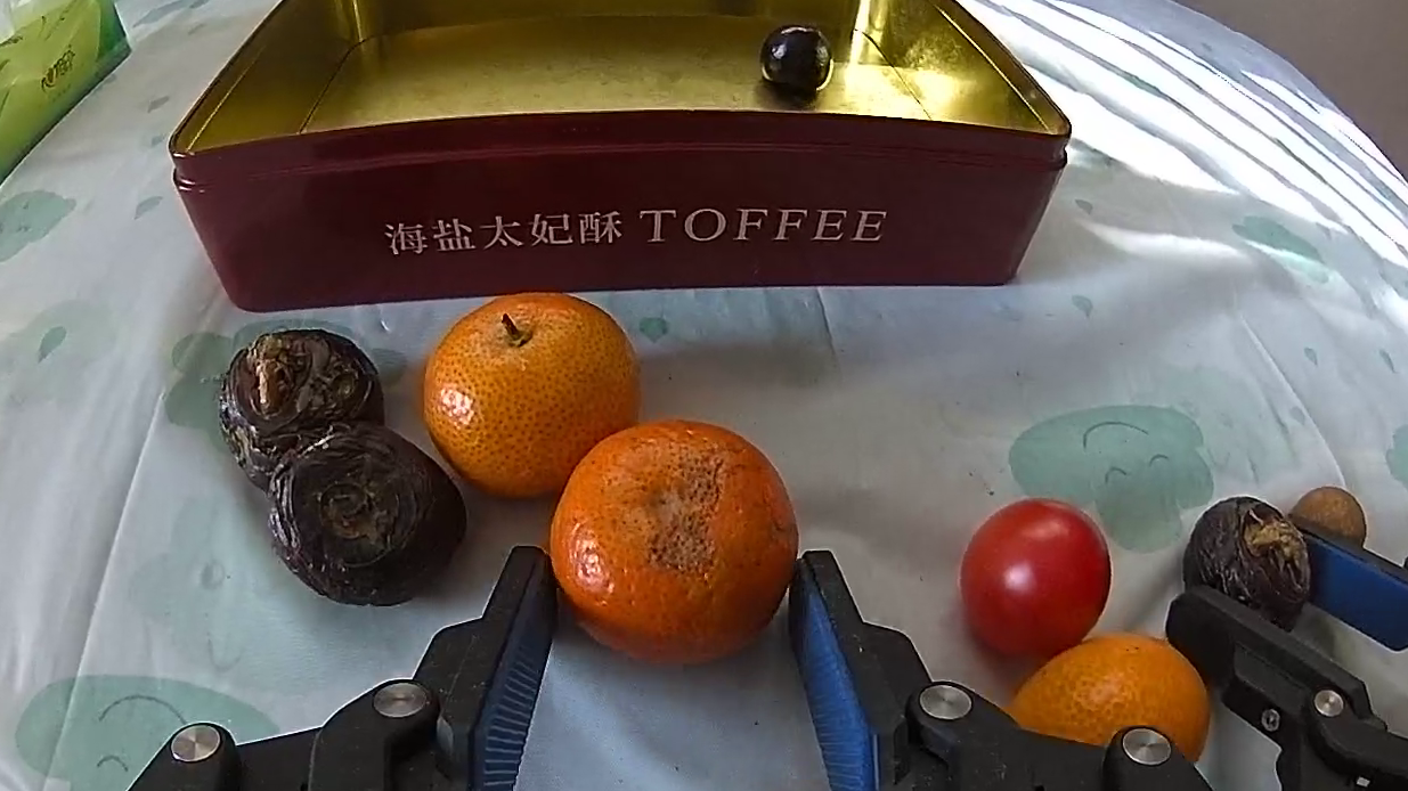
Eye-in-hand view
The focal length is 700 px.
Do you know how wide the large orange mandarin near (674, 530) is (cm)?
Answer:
around 3.9 centimetres
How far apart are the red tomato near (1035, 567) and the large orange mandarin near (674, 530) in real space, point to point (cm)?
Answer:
around 6.4 centimetres
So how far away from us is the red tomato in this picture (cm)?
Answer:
around 10.7 centimetres
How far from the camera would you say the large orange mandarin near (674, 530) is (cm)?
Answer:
around 10.4 centimetres
